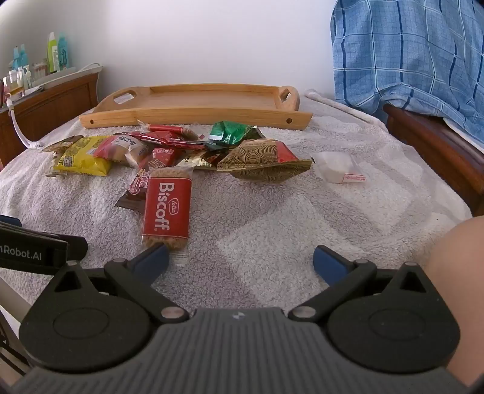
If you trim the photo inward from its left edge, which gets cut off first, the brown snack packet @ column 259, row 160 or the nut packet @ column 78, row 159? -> the nut packet
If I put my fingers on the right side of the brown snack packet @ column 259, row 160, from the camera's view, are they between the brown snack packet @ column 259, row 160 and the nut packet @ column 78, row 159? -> no
